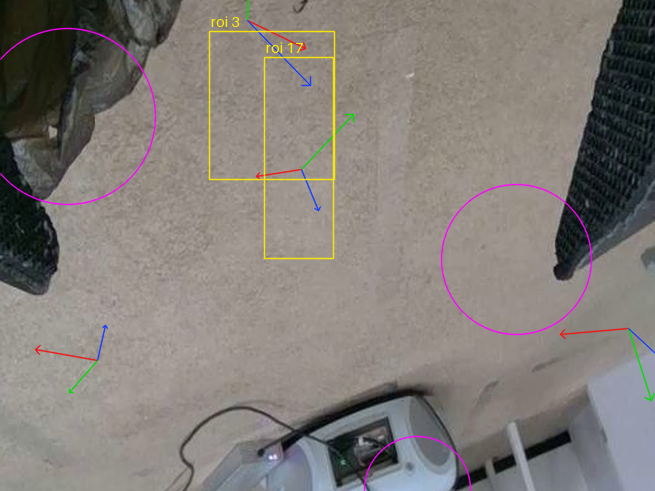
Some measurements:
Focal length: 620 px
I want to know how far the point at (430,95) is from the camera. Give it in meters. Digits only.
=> 0.83
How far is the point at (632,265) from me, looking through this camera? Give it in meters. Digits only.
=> 1.54
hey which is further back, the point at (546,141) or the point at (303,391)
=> point at (303,391)
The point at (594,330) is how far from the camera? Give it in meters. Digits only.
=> 1.86
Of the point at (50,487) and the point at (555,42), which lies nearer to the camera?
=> point at (555,42)
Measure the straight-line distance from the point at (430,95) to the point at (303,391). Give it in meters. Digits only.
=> 0.77
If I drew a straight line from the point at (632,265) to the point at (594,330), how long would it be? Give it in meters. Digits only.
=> 0.37
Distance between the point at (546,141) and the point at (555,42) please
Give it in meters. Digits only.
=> 0.19
